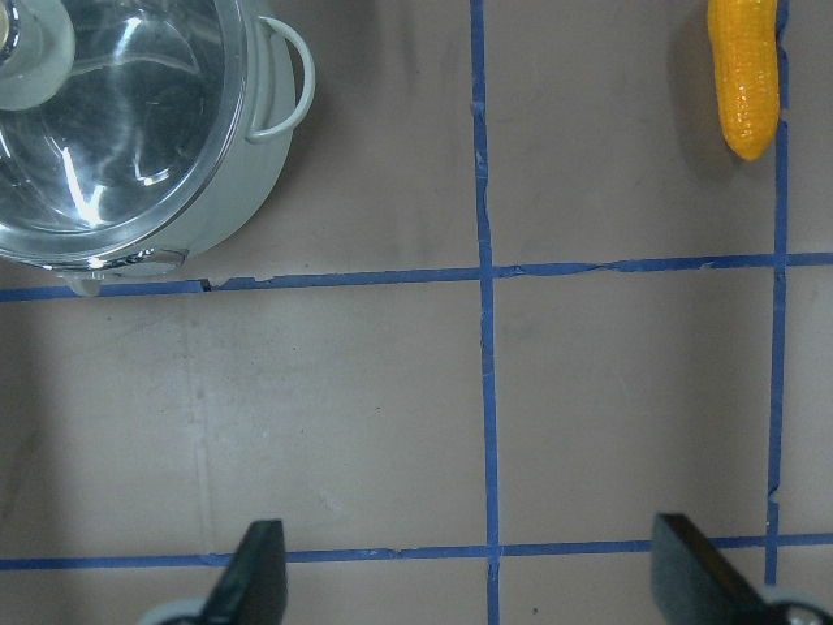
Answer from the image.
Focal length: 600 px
With the camera looking straight north, which compass direction, east or west, leads from the corn toward the lid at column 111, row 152?
A. east
B. west
B.
From the camera's view, a person staring at the lid hears 'look at the corn'. Which way do they turn, left or right?
A. right
B. left
A.
